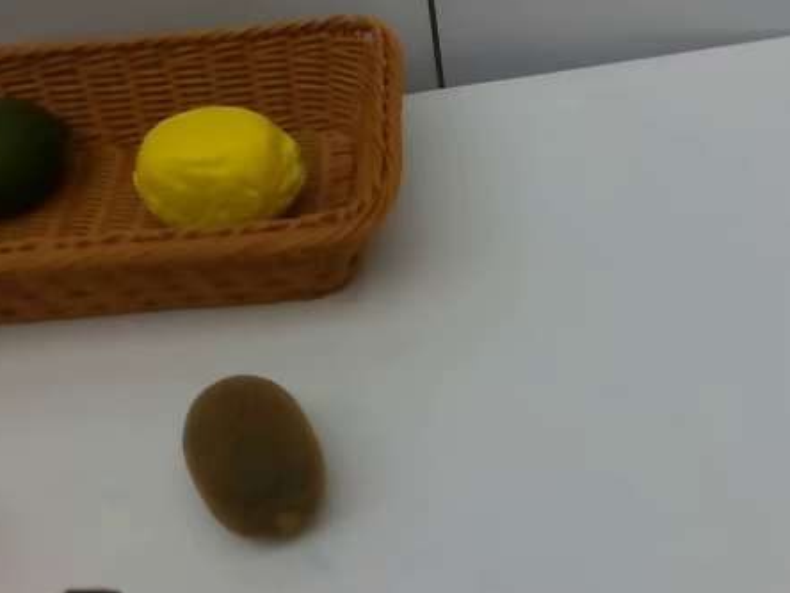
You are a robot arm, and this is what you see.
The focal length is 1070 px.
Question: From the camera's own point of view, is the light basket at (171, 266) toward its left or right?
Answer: Left.

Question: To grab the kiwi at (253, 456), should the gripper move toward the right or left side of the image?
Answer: Left.

